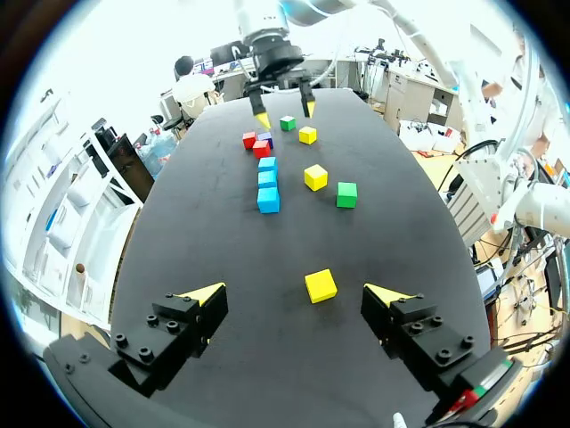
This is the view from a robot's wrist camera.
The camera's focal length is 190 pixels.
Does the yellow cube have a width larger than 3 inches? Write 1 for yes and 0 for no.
0

